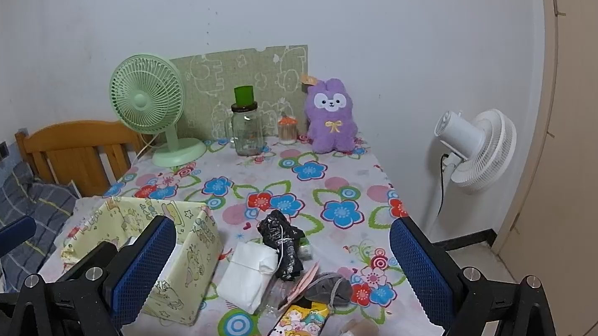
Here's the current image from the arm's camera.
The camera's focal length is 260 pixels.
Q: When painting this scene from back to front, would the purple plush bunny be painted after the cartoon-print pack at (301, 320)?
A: no
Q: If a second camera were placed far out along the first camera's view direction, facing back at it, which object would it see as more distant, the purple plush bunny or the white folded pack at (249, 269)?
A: the white folded pack
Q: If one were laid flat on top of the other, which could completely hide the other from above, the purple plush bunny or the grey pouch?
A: the purple plush bunny
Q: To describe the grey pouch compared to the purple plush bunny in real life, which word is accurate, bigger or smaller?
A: smaller
